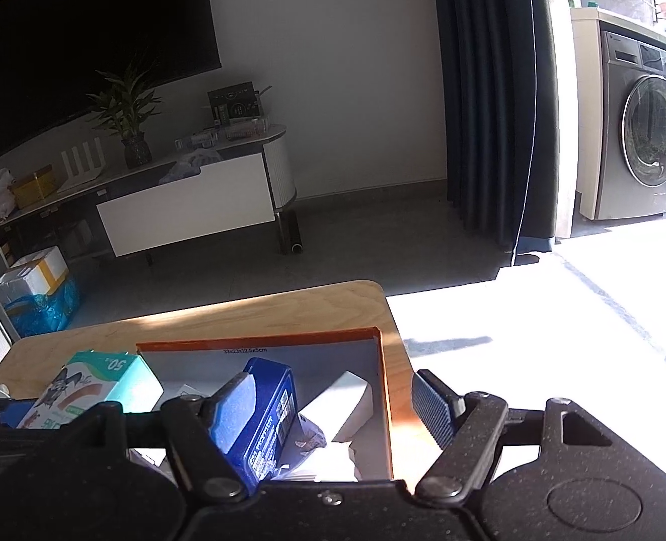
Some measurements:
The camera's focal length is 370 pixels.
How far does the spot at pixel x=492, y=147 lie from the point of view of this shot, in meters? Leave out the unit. 1.088
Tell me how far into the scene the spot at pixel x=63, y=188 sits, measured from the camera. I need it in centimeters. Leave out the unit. 124.3
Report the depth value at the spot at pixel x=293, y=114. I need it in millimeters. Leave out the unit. 1386
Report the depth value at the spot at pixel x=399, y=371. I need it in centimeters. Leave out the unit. 29.6
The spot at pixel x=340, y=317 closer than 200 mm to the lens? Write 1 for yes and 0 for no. 0
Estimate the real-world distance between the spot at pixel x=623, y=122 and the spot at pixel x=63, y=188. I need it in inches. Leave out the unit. 88.7
